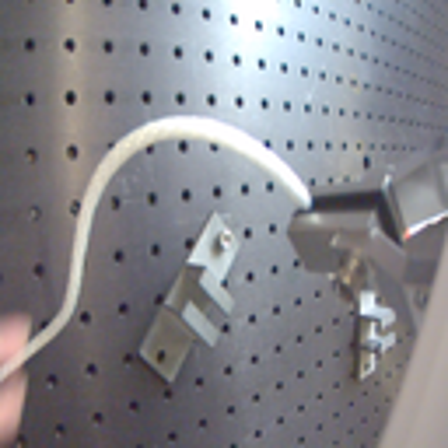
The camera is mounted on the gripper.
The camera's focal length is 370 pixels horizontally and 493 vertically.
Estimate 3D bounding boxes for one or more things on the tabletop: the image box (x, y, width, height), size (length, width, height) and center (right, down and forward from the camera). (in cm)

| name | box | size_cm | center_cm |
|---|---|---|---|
| metal bracket | [140, 214, 98, 168] | [8.7, 3.1, 2.8] | [-1.5, 3.6, 23.1] |

